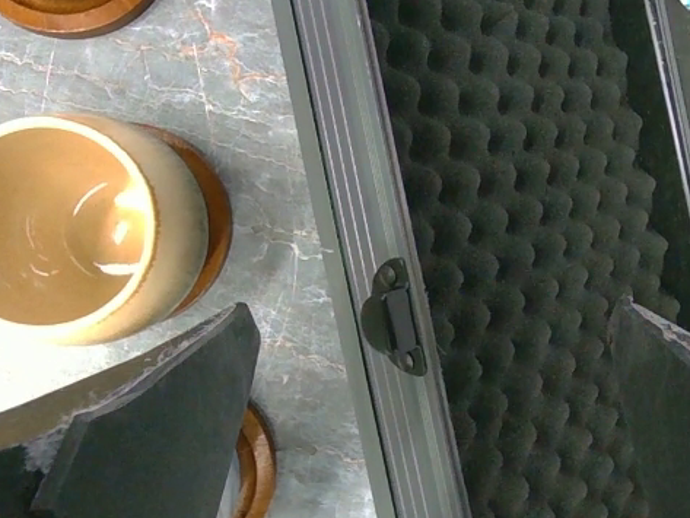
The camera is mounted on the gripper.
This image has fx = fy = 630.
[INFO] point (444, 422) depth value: 176 millimeters.
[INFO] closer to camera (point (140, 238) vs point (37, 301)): Point (37, 301).
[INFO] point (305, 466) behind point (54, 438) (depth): 282 millimeters.
